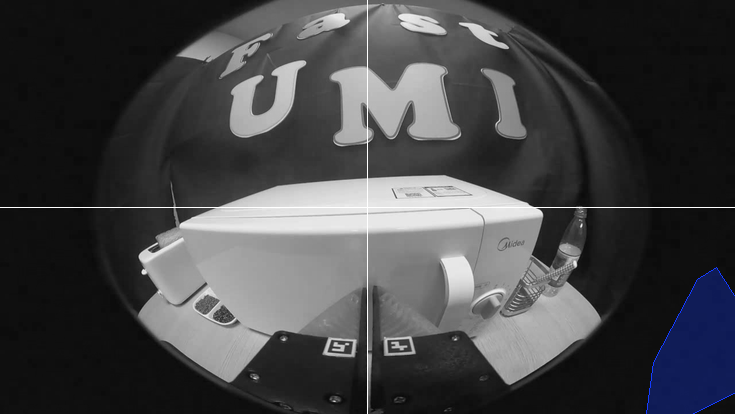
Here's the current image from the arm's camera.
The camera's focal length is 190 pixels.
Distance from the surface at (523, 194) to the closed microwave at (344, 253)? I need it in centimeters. 58.2 cm
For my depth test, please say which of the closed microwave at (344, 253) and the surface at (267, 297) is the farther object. The surface at (267, 297)
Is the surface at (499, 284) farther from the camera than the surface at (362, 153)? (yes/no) No
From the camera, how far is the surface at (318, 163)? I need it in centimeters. 49.4 cm
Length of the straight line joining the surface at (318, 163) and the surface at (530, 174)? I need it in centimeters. 64.0 cm
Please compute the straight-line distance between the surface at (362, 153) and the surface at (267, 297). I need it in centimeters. 43.9 cm
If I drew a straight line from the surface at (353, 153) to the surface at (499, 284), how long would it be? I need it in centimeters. 46.5 cm
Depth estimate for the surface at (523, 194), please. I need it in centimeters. 43.6 cm
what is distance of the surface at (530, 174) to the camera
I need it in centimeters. 41.2 cm
